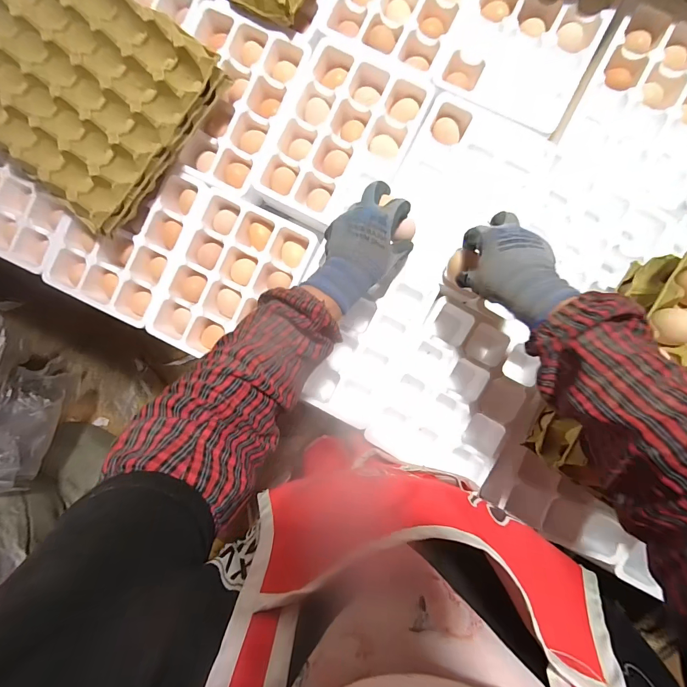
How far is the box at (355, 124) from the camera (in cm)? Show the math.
Edges: (384, 56), (303, 223)
Physical span ≈ 28.1 cm
Apparent span = √((384 − 303)² + (223 − 56)²) = 186 px
Focal length ≈ 360 px
Distance = focal length × physical span / apparent span = 360 × 28.1 / 186 = 54.4 cm
